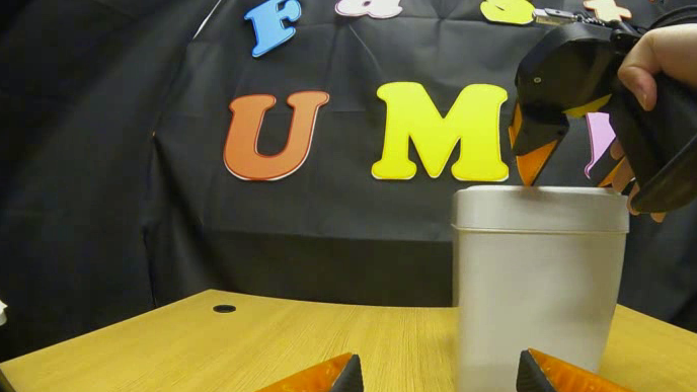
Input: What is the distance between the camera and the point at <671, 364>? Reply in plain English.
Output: The depth is 221 millimetres.
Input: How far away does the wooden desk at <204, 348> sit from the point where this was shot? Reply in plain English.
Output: Maybe 419 millimetres.
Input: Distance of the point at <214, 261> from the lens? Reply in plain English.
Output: Maybe 800 millimetres.
